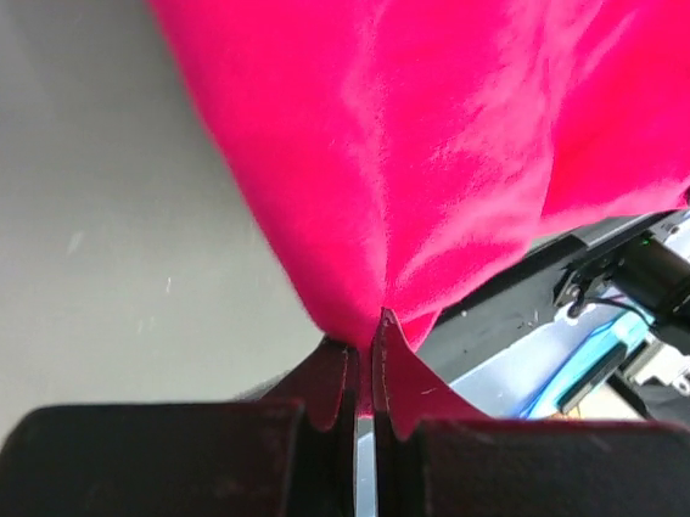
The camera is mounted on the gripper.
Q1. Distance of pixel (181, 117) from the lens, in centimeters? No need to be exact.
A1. It's about 14 cm away.

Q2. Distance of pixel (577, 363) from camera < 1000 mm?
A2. Yes.

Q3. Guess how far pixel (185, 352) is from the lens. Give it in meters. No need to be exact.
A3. About 0.21 m from the camera.

